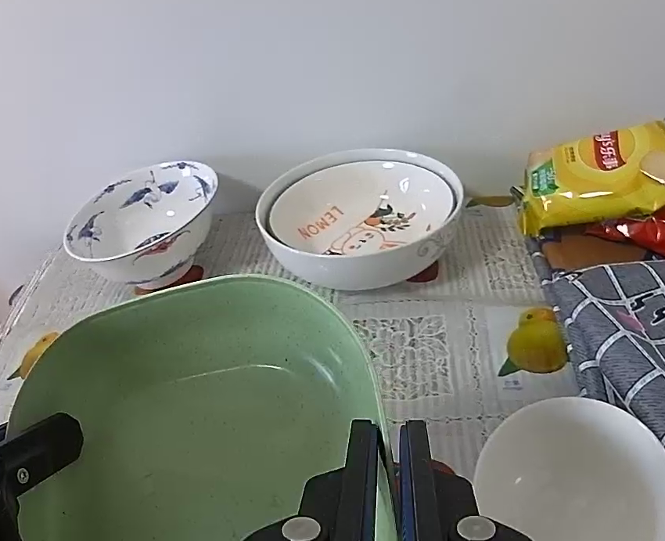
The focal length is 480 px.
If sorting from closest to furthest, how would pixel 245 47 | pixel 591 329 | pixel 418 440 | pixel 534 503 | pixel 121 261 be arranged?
pixel 418 440
pixel 534 503
pixel 591 329
pixel 121 261
pixel 245 47

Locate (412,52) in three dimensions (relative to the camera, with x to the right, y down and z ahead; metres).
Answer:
(0.079, -0.233, 0.470)

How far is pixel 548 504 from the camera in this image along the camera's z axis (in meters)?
0.258

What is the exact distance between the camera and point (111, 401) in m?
0.162

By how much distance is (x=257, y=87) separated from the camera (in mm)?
507

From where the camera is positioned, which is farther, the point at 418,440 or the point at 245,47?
the point at 245,47

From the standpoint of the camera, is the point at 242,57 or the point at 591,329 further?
the point at 242,57

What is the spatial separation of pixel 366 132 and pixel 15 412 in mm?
465

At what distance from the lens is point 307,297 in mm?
140

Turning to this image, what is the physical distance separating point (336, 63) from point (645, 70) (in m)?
0.355

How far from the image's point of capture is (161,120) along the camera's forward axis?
533 mm

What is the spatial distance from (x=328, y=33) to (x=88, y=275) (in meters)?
0.392

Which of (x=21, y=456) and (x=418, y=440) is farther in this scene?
(x=21, y=456)

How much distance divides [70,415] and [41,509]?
3.8 centimetres

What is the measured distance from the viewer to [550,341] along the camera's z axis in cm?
36.2

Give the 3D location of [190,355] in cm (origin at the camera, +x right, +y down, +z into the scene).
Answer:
(-5.0, 2.9, 16.2)

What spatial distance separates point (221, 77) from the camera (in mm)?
501

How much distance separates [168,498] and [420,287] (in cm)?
33.2

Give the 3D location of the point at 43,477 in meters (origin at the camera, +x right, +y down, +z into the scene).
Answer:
(-0.100, 0.066, 0.131)

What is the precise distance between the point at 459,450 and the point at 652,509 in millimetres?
139

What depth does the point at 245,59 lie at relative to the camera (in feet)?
1.599

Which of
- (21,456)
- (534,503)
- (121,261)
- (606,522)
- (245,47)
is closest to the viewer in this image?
(21,456)

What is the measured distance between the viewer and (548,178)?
43.3 centimetres
